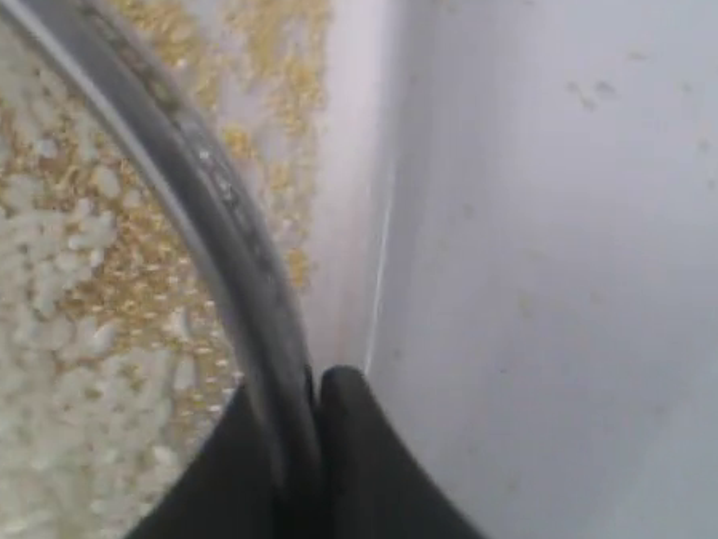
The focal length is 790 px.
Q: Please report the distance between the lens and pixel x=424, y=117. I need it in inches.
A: Approximately 7.3in
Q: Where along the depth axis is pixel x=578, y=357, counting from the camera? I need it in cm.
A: Approximately 19.5cm
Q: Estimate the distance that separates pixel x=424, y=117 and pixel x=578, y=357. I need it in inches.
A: Approximately 2.7in
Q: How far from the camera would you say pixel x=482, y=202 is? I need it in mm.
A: Approximately 189mm
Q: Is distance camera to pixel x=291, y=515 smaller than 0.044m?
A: Nope
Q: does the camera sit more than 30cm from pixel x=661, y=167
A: Nope
